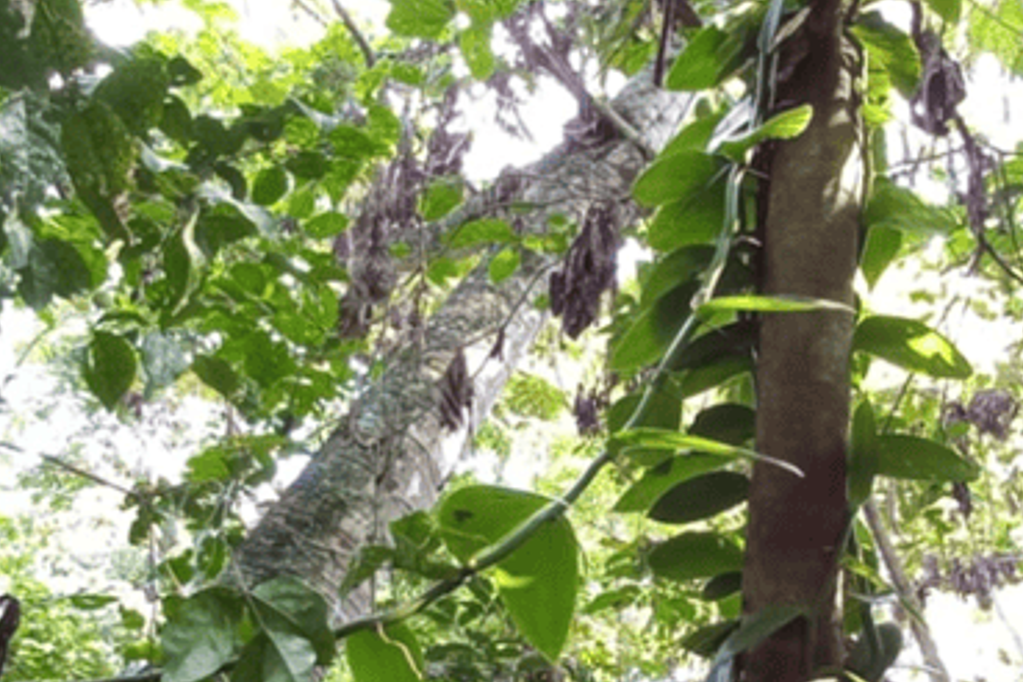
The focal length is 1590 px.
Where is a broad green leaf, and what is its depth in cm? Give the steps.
Location: (525, 566)
Endpoints: (467, 486), (569, 633)
Apparent span = sqrt((569 - 467)^2 + (633 - 486)^2) = 179 px
Actual span ≈ 18.9 cm
Distance = focal length * actual span / apparent span = 1590 * 18.9 / 179 = 167.9 cm
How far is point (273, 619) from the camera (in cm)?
179.4
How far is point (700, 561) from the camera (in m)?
1.815
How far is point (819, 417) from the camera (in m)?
1.621
